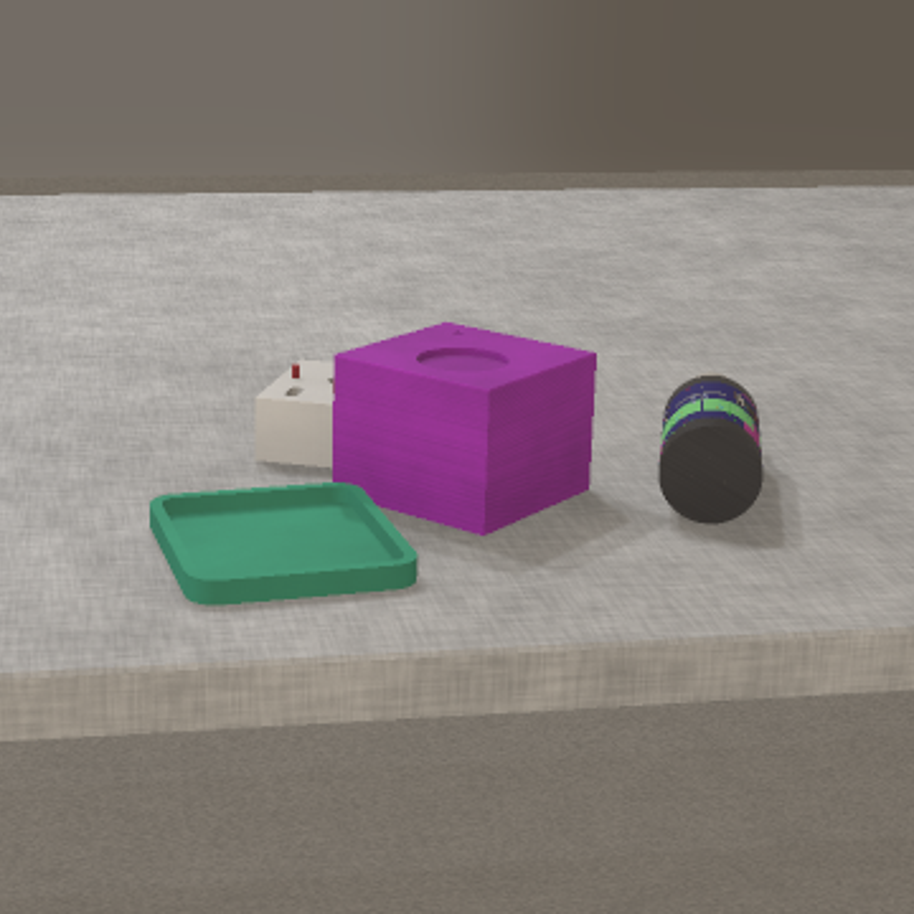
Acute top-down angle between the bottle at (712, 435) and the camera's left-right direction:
83 deg
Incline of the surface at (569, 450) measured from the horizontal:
90 deg
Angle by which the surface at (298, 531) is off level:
0 deg
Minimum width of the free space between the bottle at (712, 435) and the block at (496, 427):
3.4 centimeters
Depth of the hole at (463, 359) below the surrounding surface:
0.4 centimeters
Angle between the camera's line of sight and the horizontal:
18 deg
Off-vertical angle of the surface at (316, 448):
0 deg
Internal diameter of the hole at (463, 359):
4.5 centimeters
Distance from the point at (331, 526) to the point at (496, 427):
8.9 centimeters
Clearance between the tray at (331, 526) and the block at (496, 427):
0.9 centimeters
